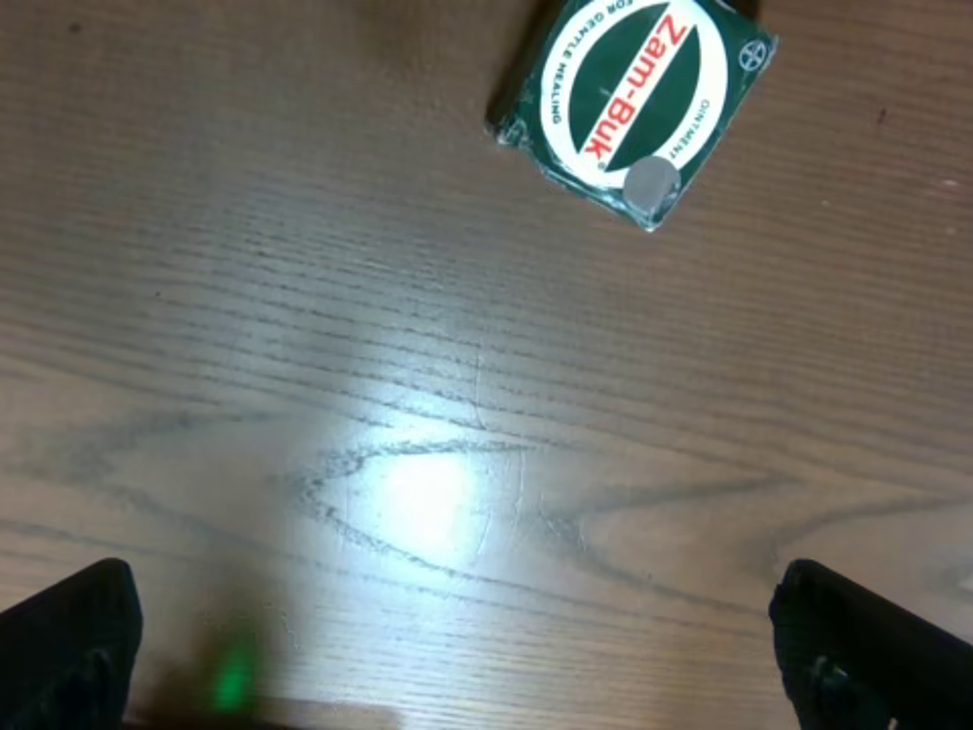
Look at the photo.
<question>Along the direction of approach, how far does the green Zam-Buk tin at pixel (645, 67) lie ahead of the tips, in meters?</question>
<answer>The green Zam-Buk tin at pixel (645, 67) is 0.134 meters ahead.</answer>
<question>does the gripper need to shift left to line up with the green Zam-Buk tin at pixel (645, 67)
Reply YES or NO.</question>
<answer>NO.</answer>
